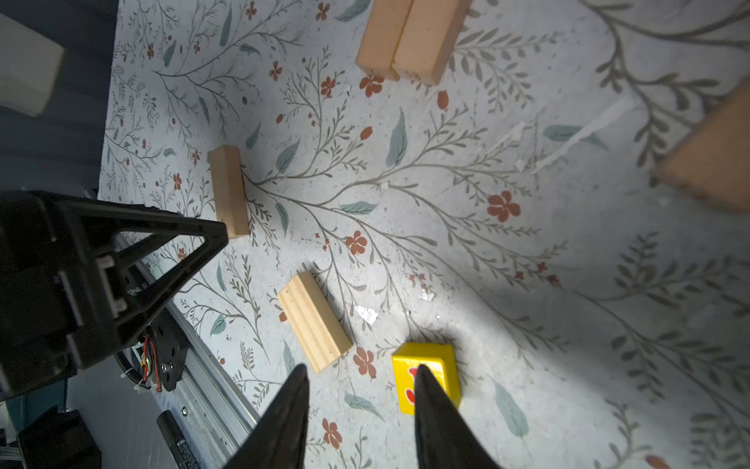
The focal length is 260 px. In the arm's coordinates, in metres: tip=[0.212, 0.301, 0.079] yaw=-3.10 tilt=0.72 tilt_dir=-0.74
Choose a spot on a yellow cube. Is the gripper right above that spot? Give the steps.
Yellow cube: at (412, 354)
Going straight down, the gripper lands at: (422, 322)
Offset right in the picture ≈ 0.000 m
Offset up in the picture ≈ -0.012 m
Picture right, in the arm's axes = (cos(yaw), sin(yaw)) = (cos(-3.10), sin(-3.10)) = (-0.999, -0.042)
Picture up, in the arm's axes = (-sin(yaw), cos(yaw)) = (0.042, -0.999)
Move = offset right × picture right + offset up × picture up = 0.000 × (-0.999, -0.042) + (-0.012) × (0.042, -0.999) = (-0.001, 0.012) m
New position = tip + move = (0.212, 0.301) + (-0.001, 0.012) = (0.211, 0.313) m
Length of the move = √((-0.001)² + 0.012²) = 0.012 m
Lined up (within 0.02 m)? 0.012 < 0.02, so yes
